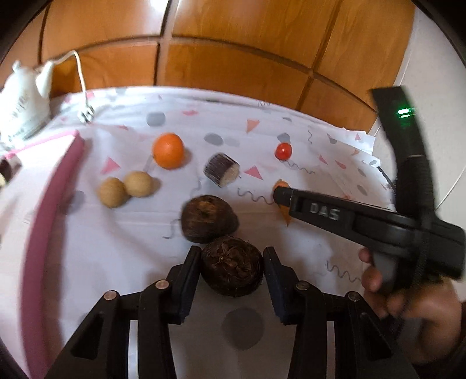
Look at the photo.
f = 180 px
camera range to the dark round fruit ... 9.3 centimeters
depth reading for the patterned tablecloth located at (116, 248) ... 11.9 centimeters
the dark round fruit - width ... 3.7 centimeters
